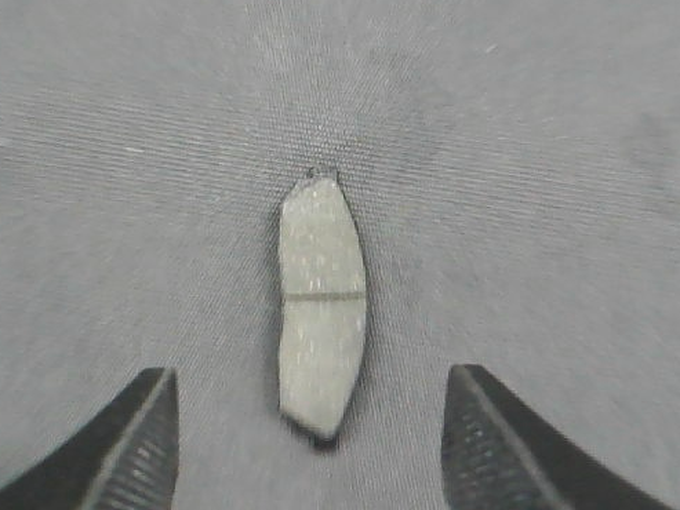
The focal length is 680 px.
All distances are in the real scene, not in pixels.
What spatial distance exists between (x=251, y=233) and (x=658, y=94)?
194mm

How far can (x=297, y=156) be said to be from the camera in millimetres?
307

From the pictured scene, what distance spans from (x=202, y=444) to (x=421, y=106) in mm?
177

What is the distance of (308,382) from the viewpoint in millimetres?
276

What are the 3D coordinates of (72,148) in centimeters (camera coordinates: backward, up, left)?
(-30.6, 4.9, 12.2)

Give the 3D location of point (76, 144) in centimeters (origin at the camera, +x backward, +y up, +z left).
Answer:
(-30.6, 5.1, 12.0)

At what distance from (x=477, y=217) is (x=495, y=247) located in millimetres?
15

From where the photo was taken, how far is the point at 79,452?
85 millimetres

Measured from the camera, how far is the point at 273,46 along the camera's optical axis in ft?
1.041

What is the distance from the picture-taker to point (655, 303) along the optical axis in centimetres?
29.7

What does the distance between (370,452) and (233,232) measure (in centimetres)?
11.0

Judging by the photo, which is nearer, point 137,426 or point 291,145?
point 137,426

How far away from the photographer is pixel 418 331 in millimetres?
292

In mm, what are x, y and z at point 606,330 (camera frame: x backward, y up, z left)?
(-294, -32, -112)

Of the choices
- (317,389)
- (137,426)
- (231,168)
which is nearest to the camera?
(137,426)

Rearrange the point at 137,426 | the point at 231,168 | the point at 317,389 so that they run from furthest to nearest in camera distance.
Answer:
the point at 231,168 → the point at 317,389 → the point at 137,426

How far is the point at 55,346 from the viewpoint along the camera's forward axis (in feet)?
0.946

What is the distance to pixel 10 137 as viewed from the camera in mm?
306

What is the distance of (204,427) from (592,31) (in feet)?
0.818

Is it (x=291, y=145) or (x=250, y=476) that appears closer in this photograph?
(x=250, y=476)

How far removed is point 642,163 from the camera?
309 millimetres

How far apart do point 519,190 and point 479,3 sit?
0.093m
